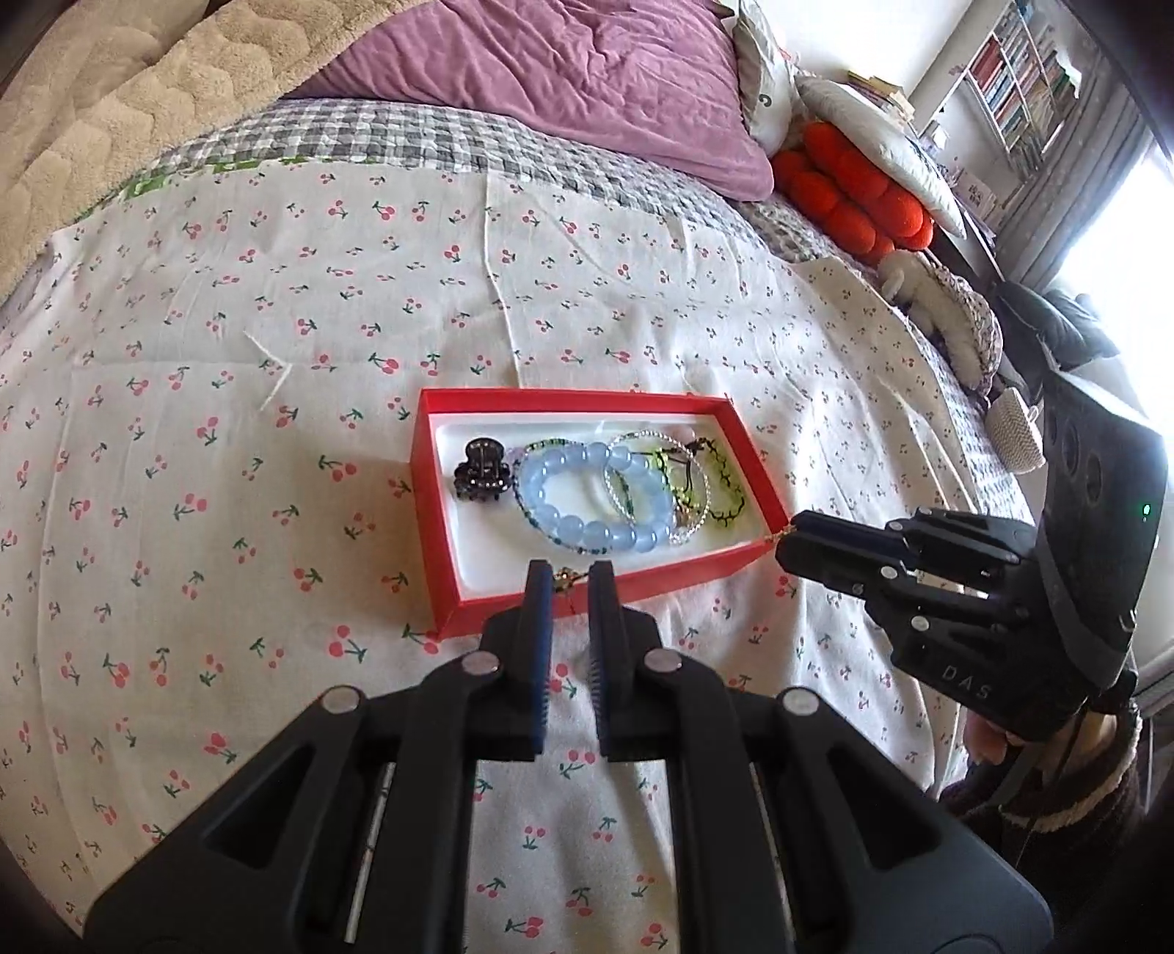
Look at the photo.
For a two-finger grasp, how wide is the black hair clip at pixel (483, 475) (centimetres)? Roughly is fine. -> Around 2 cm across.
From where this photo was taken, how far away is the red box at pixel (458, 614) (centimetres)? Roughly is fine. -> Approximately 15 cm.
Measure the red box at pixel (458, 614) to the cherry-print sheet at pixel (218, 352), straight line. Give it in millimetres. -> I'd say 200 mm.
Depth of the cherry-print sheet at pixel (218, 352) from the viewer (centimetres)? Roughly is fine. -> 19 cm, roughly.
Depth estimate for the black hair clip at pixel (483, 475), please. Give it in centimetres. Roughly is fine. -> 18 cm, roughly.
